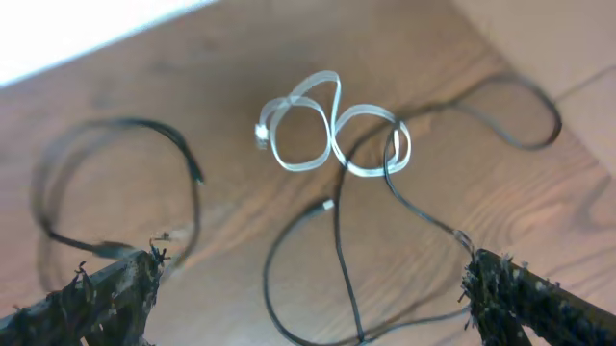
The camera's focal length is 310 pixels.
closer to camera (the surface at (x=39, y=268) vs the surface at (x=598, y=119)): The surface at (x=39, y=268)
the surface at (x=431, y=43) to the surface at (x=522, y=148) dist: 203 millimetres
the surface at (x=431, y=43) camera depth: 479 millimetres
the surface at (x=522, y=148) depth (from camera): 432 millimetres
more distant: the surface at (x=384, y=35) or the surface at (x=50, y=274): The surface at (x=384, y=35)
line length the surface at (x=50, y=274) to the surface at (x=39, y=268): 15 millimetres
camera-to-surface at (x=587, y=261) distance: 388 millimetres
